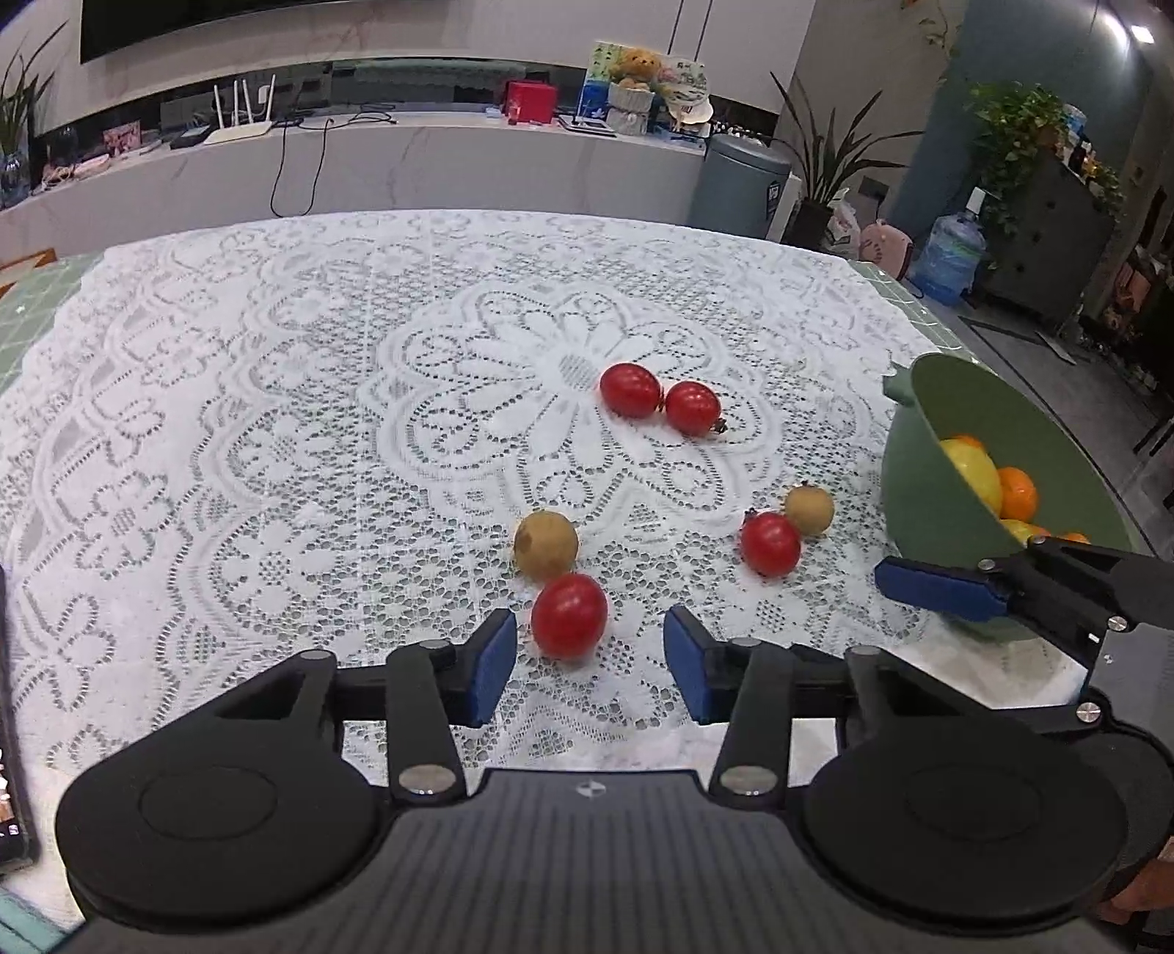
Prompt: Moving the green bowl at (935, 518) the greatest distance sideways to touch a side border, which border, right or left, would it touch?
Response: left

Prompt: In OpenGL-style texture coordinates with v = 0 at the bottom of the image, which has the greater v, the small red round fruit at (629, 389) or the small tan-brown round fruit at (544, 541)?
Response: the small red round fruit

